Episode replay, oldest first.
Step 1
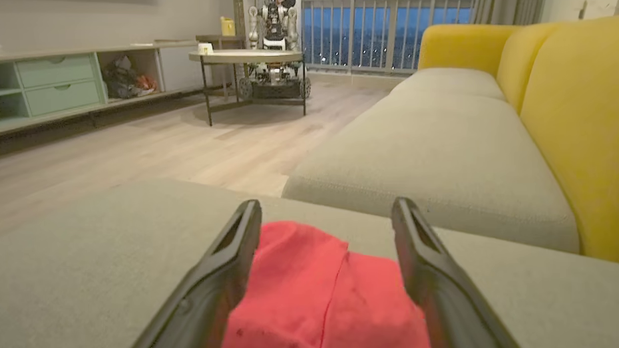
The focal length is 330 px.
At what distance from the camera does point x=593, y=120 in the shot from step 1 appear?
0.6 metres

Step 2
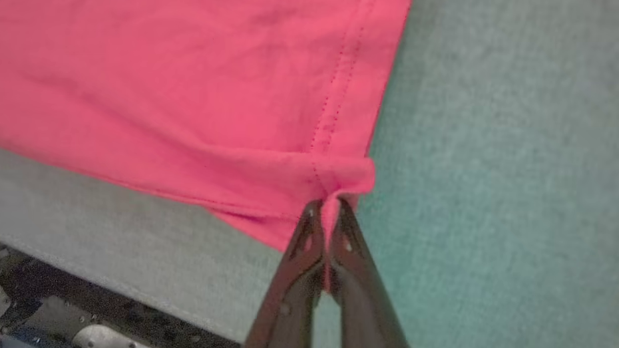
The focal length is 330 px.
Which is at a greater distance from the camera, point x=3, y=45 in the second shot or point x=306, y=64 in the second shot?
point x=3, y=45 in the second shot

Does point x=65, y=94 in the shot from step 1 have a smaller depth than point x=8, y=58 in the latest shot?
nope

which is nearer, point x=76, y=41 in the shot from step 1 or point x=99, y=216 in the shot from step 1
point x=99, y=216 in the shot from step 1

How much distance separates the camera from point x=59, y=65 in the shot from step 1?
1.8 metres

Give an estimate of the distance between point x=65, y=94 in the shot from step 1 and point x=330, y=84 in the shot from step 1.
2.3 metres

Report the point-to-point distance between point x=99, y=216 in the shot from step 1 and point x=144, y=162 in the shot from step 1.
1.2 metres

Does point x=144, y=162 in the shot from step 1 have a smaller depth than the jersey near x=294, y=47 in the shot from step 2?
nope

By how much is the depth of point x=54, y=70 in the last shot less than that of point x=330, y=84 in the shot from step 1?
3.3 metres

